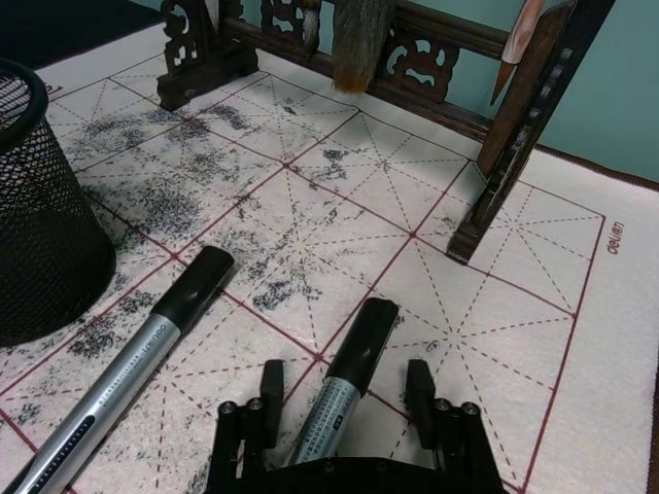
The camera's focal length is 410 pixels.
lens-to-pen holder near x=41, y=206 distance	6 in.
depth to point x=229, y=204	10 in.
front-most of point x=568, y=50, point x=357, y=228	Point x=568, y=50.
